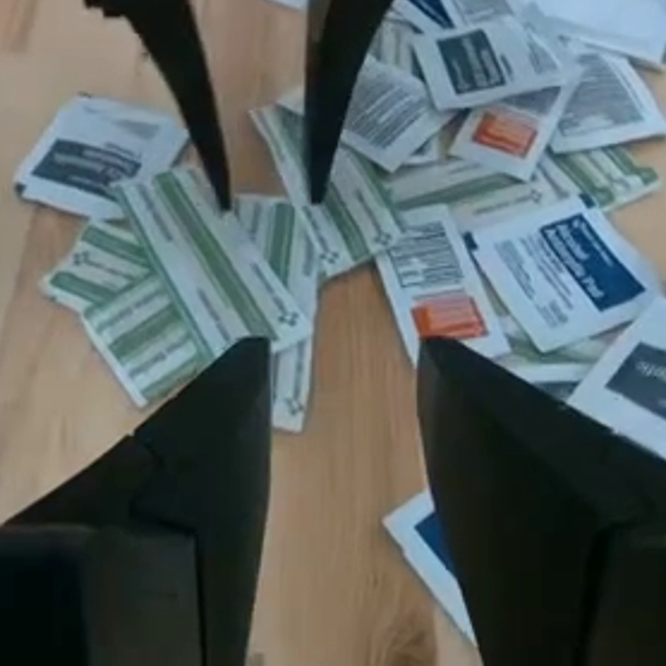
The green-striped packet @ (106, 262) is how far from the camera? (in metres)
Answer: 0.267 m
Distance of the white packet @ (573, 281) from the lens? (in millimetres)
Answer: 259 mm
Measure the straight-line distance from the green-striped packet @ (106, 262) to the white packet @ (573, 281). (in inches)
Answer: 6.2 in
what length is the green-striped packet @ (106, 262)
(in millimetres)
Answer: 35 mm
